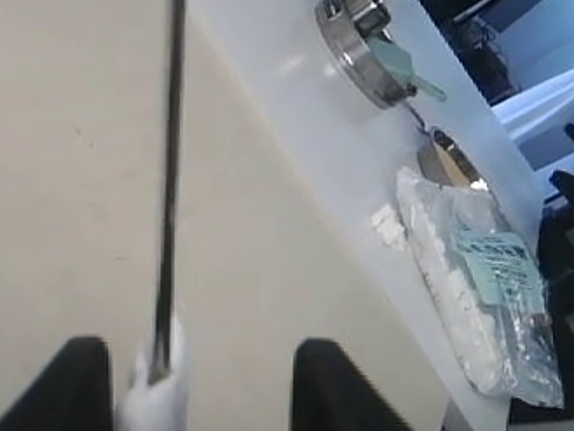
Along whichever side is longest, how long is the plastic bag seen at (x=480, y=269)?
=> About 272 millimeters
